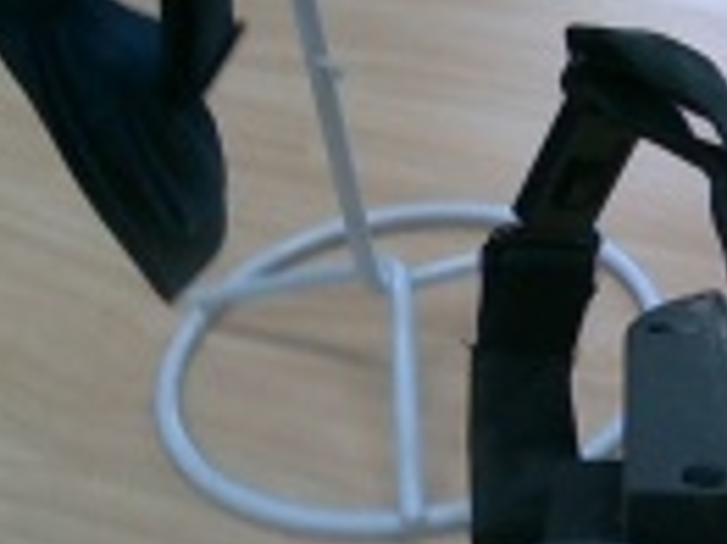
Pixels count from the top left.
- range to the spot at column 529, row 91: 17.9 inches
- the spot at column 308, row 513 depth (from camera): 11.4 inches
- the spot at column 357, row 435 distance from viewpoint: 12.4 inches
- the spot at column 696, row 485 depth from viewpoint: 3.0 inches
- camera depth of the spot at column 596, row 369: 12.6 inches
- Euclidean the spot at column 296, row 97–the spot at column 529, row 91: 3.4 inches
